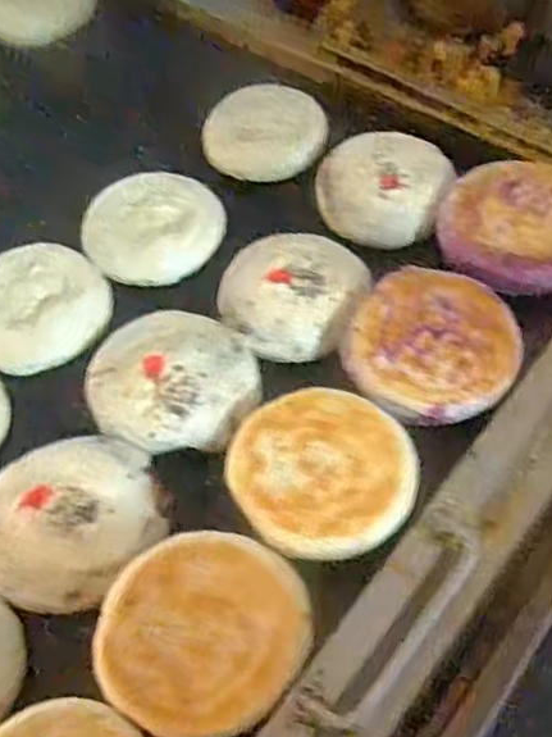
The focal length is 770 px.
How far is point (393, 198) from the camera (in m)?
0.548
